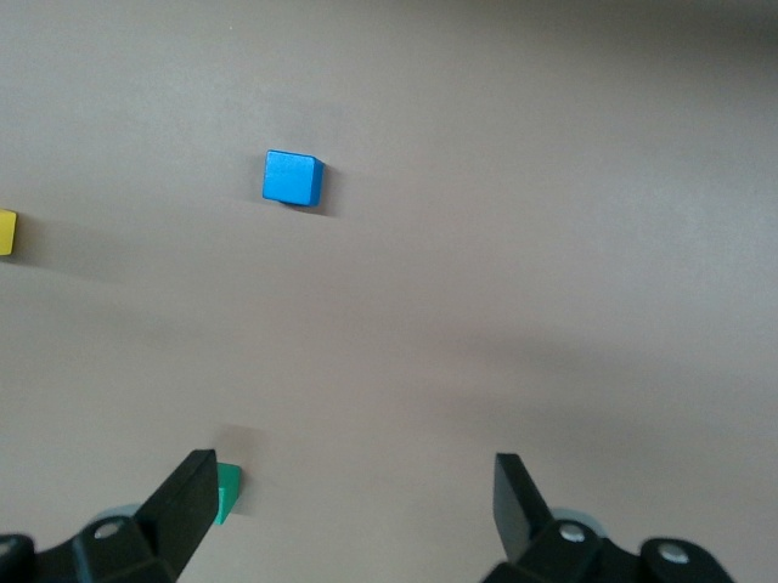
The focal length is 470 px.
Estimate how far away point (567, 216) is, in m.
0.518
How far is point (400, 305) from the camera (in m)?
0.540
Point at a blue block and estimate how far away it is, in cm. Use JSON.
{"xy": [291, 177], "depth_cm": 47.6}
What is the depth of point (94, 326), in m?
0.557
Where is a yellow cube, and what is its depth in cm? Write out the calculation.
Pixel: (6, 232)
Endpoints: (9, 210), (9, 255)
Apparent span = 255 - 210 = 45 px
Actual span ≈ 5.1 cm
Distance = focal length × actual span / apparent span = 470 × 5.1 / 45 = 53.3 cm
